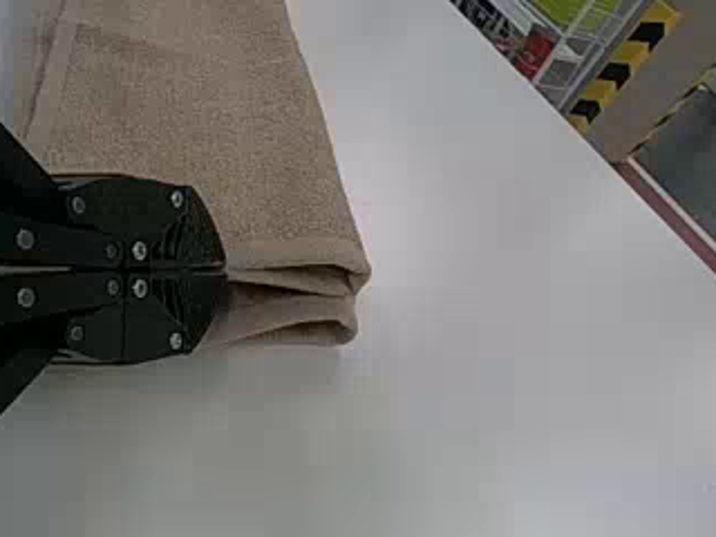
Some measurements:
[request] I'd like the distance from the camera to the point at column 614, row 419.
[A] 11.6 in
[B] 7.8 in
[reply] [A] 11.6 in
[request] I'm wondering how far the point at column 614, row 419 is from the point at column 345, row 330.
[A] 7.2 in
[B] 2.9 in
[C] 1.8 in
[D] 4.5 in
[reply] [A] 7.2 in
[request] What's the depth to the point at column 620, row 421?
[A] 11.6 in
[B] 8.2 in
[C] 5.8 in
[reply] [A] 11.6 in
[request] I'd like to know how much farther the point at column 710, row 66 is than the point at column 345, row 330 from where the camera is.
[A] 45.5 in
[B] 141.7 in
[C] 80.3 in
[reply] [C] 80.3 in
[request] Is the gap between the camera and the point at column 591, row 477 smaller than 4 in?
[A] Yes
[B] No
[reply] [B] No
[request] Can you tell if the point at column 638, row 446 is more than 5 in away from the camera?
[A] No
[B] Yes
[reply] [B] Yes
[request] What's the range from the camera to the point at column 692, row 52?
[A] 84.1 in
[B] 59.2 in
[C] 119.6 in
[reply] [A] 84.1 in
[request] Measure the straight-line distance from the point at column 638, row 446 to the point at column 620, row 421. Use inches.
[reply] 0.7 in
